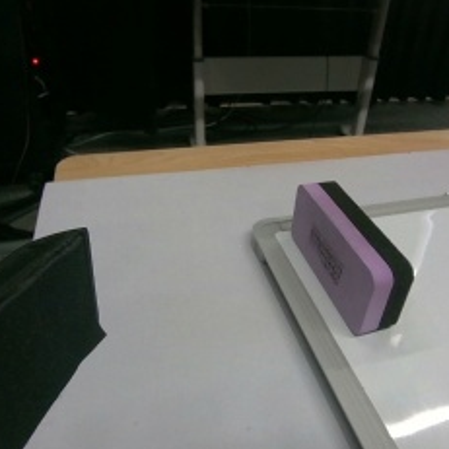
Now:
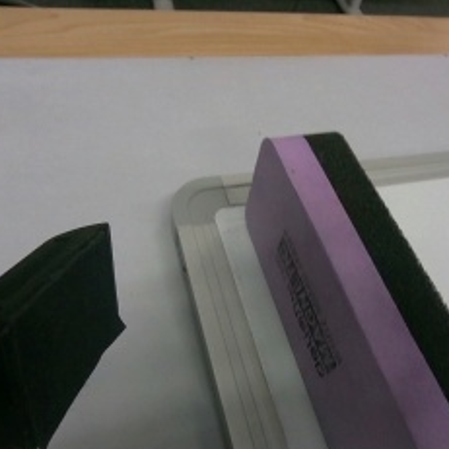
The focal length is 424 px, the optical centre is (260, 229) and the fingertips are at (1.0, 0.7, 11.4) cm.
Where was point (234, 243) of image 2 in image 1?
[286, 246]
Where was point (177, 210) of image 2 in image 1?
[256, 232]
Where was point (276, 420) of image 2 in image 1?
[318, 313]
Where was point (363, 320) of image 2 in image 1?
[349, 240]
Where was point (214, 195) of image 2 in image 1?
[273, 226]
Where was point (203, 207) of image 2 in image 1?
[268, 231]
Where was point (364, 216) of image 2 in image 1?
[349, 211]
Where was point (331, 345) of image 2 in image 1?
[339, 263]
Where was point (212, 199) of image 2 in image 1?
[273, 227]
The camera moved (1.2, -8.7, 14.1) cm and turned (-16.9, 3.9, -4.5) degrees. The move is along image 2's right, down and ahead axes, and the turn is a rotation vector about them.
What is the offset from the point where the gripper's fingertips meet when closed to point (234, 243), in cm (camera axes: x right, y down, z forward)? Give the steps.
Match in image 1: (286, 246)
Lens distortion: small
Without the rotation = (286, 246) rotated by (16.9, -3.9, 4.5) degrees = (261, 120)
Shift in y = 120 - 243 = -123 px
Pixels from centre = 120 - 229 = -109 px
Depth = (focal length · move down - pixels from centre · move ahead) / shift = (424 · (-8.7) - (-109) · 14.1) / (-123) = (-3688.8 - (-1536.9)) / (-123) = -2151.9 / (-123) = 17.5 cm
Right of the camera = (x - centre x) · depth / focal length = (234 - 260) · 17.5 / 424 = -1.1 cm
Down from the camera = (y - centre y) · depth / focal length = (243 - 229) · 17.5 / 424 = 0.6 cm
Offset = (right, down, depth) - fingertips = (-1.1, 0.6, 17.5) - (1.0, 0.7, 11.4) = (-2.1, -0.1, 6.1) cm
Between the fingers? no
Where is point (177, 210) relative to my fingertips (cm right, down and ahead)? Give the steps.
Match in image 1: (256, 232)
Lens distortion: small
Without the rotation = (256, 232) rotated by (16.9, -3.9, 4.5) degrees = (231, 102)
Shift in y = 102 - 210 = -108 px
Pixels from centre = 102 - 229 = -127 px
Depth = (focal length · move down - pixels from centre · move ahead) / shift = (424 · (-8.7) - (-127) · 14.1) / (-108) = (-3688.8 - (-1790.7)) / (-108) = -1898.1 / (-108) = 17.6 cm
Right of the camera = (x - centre x) · depth / focal length = (177 - 260) · 17.6 / 424 = -3.4 cm
Down from the camera = (y - centre y) · depth / focal length = (210 - 229) · 17.6 / 424 = -0.8 cm
Offset = (right, down, depth) - fingertips = (-3.4, -0.8, 17.6) - (1.0, 0.7, 11.4) = (-4.4, -1.5, 6.2) cm
Between the fingers? no
